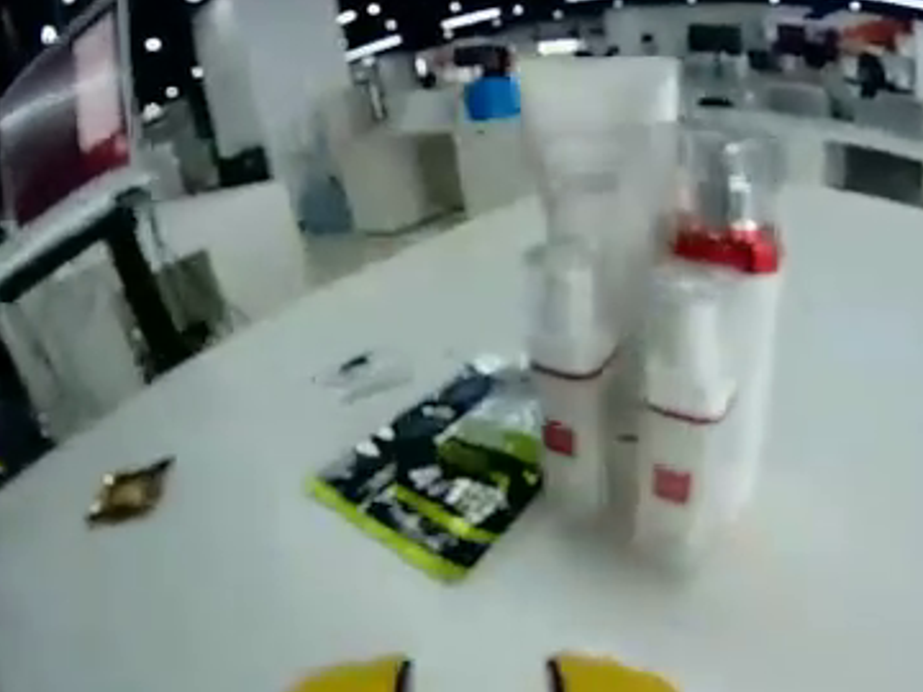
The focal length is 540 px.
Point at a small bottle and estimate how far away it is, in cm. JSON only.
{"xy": [573, 337], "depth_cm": 18.1}
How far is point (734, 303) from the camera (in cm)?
15.4
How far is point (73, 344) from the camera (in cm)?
135.5
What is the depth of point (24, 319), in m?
1.204
